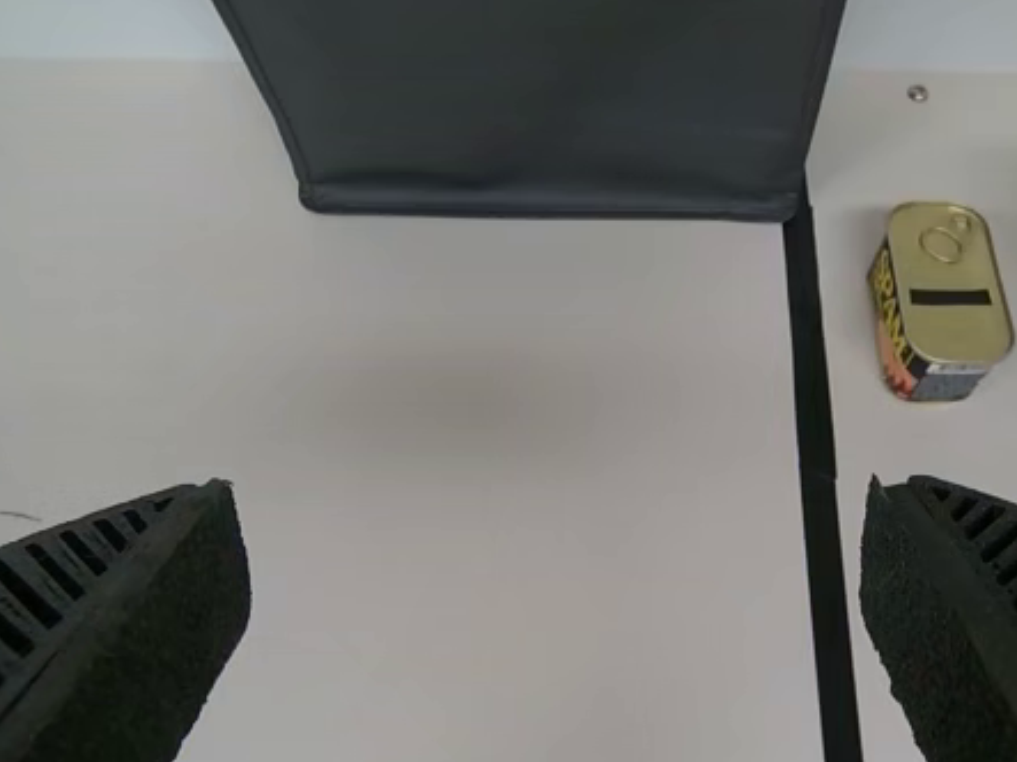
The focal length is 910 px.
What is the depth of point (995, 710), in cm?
7.8
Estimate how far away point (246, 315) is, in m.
0.508
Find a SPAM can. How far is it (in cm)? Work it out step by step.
Position in the image: (946, 331)
Edge pixels: (918, 204), (957, 397)
Size in the image = √((957 - 918)² + (397 - 204)²) = 197 px
Real size ≈ 10.8 cm
Distance from the camera = focal length · real size / size in the image = 910 · 10.8 / 197 = 49.9 cm
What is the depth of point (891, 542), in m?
0.105
